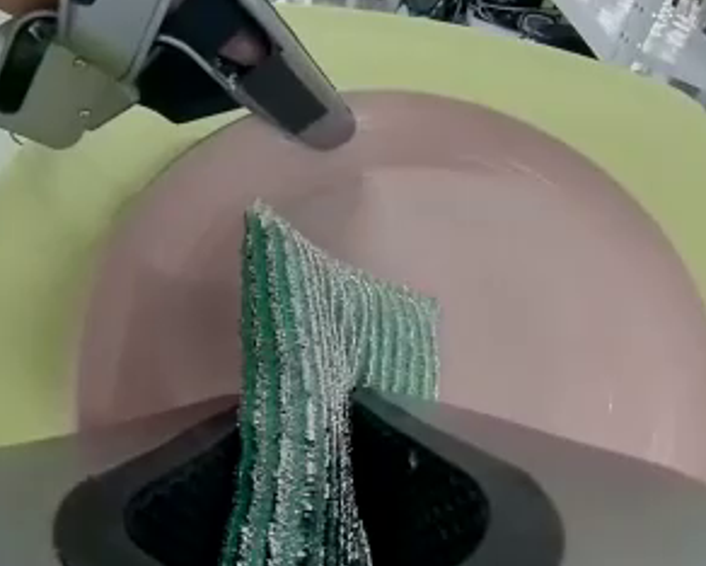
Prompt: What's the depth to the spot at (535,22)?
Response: Looks like 1397 millimeters.

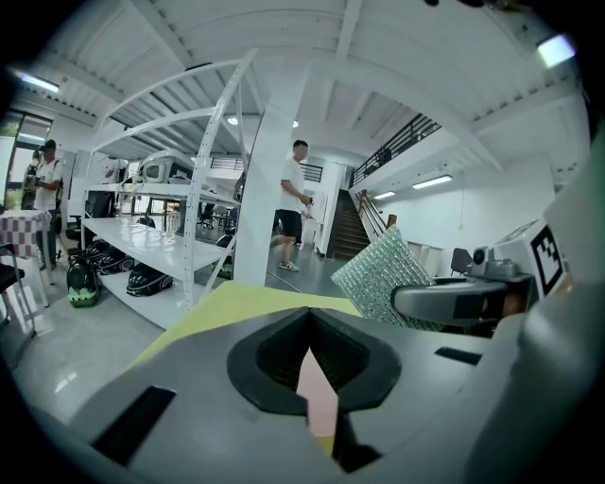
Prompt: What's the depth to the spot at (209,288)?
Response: Looks like 812 millimeters.

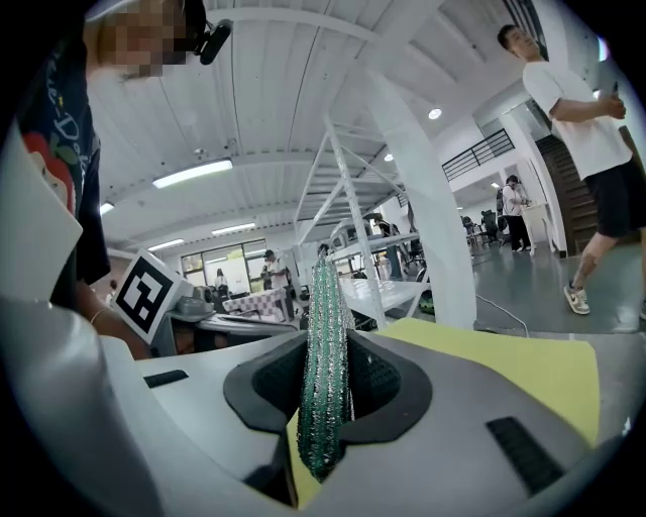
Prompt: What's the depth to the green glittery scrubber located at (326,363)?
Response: Looks like 73 millimeters.

